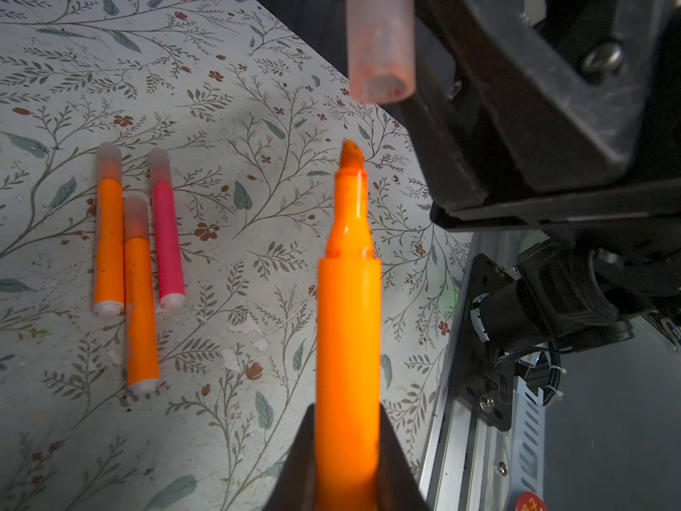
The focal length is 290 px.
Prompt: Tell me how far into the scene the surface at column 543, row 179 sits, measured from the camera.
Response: 78 mm.

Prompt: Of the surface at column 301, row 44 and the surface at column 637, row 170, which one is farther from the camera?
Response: The surface at column 301, row 44.

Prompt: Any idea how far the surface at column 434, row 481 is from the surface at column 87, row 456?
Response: 234 mm.

